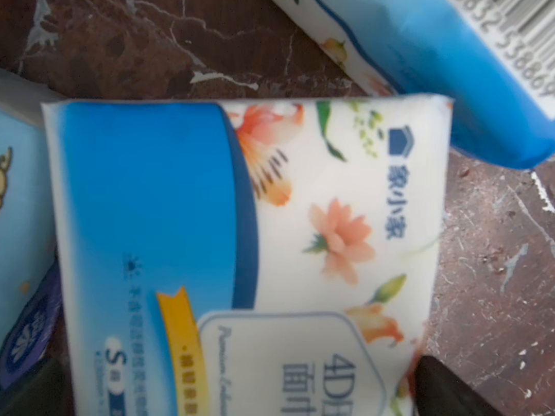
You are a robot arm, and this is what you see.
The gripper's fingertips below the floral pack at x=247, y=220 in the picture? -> Yes
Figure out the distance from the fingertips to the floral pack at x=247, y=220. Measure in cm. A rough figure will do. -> Approximately 5 centimetres
